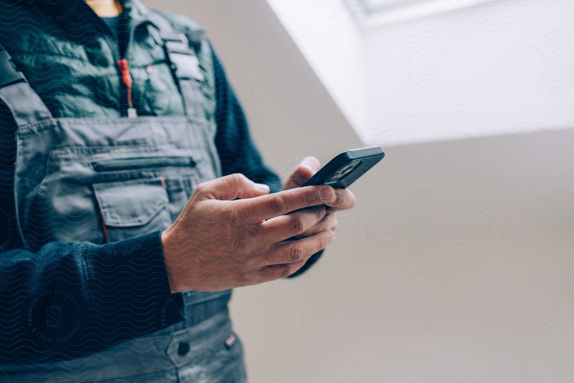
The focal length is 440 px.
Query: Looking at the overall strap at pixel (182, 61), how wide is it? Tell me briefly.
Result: Just about 39 mm.
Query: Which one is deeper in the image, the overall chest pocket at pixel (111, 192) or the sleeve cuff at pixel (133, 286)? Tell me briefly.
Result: I think the overall chest pocket.
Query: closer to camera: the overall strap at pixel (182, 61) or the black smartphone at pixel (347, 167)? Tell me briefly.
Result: The black smartphone is closer.
